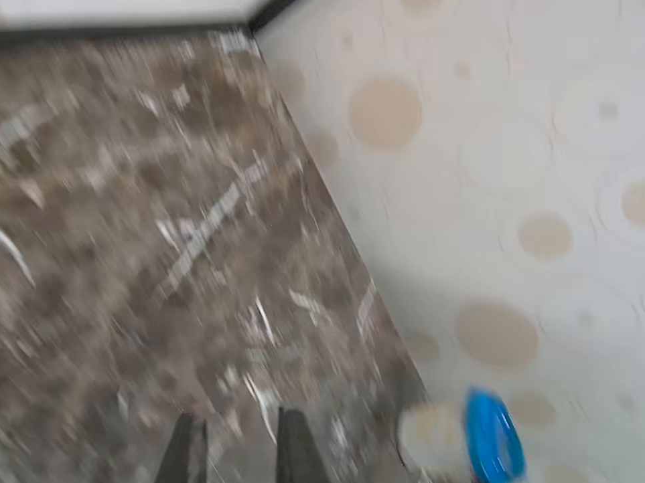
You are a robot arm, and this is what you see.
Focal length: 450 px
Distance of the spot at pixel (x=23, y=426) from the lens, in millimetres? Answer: 262mm.
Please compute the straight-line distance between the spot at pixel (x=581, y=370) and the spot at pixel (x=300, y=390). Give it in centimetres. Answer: 41cm.
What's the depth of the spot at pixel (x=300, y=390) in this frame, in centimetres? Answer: 48cm.
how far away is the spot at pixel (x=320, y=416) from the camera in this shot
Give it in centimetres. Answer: 50cm.
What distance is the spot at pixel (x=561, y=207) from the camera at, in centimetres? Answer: 62cm.
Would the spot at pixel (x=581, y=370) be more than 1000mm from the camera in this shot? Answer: No.
